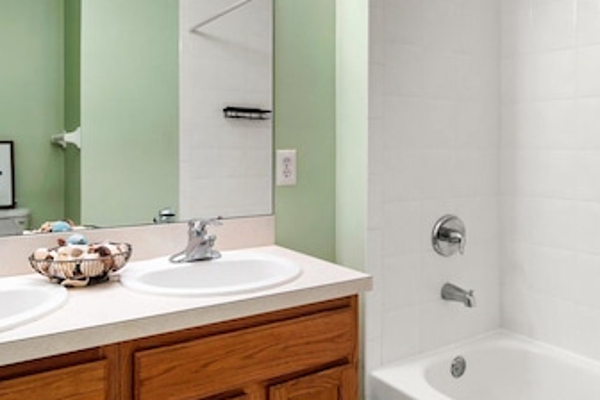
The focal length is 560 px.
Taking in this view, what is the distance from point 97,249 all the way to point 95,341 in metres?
0.36

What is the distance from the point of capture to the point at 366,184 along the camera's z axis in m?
1.95

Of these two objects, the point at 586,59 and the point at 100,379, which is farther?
the point at 586,59

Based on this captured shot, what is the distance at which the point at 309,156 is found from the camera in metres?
2.05

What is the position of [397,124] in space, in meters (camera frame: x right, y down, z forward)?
(0.36, -0.28, 1.99)

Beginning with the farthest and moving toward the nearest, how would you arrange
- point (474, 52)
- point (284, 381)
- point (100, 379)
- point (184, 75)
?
1. point (474, 52)
2. point (184, 75)
3. point (284, 381)
4. point (100, 379)

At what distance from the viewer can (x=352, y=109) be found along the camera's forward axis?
2.00 m

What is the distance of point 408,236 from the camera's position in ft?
6.74

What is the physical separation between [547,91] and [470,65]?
32 cm

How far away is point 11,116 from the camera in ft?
5.07

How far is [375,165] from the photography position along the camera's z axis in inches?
77.3

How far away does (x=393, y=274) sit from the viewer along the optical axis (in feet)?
6.67

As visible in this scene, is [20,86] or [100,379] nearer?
[100,379]

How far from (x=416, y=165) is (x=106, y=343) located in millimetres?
1277

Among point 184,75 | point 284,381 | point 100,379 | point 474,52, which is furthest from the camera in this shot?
point 474,52

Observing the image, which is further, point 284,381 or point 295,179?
point 295,179

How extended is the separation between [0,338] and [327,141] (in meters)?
1.29

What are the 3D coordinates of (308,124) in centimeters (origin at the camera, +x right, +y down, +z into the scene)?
(3, -28, 203)

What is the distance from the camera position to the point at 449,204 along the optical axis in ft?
7.09

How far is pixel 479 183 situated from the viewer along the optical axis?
226 cm

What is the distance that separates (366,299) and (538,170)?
2.90 feet

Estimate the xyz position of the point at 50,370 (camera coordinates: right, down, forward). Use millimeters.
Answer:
(-470, 320, 1131)

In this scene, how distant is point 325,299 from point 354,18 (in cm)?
104
